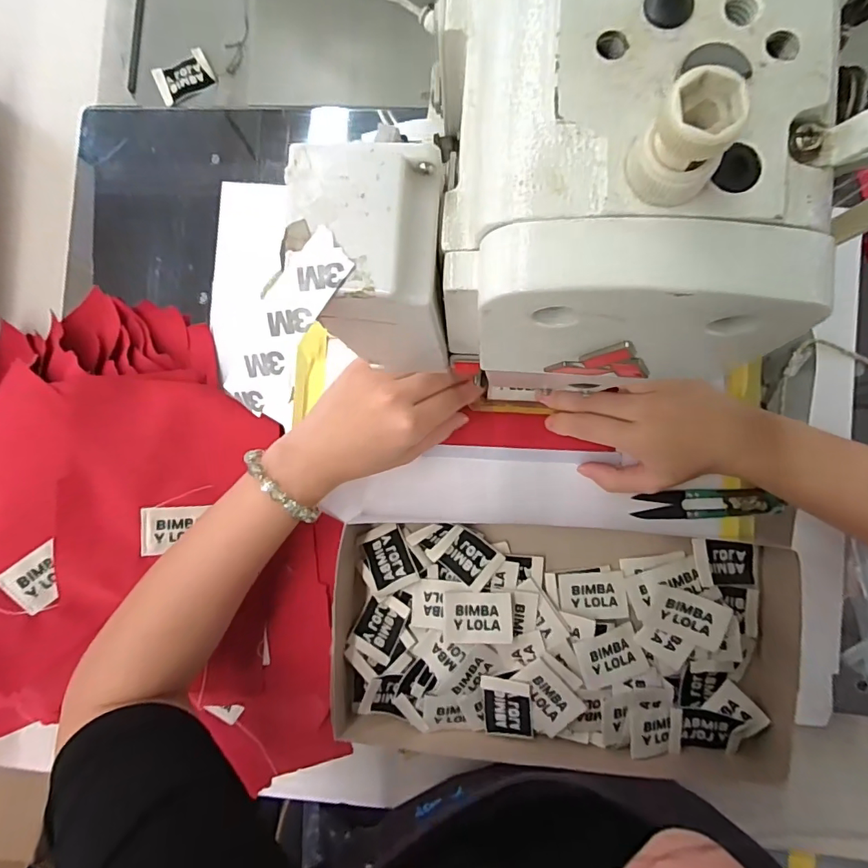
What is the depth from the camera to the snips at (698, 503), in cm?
35.6
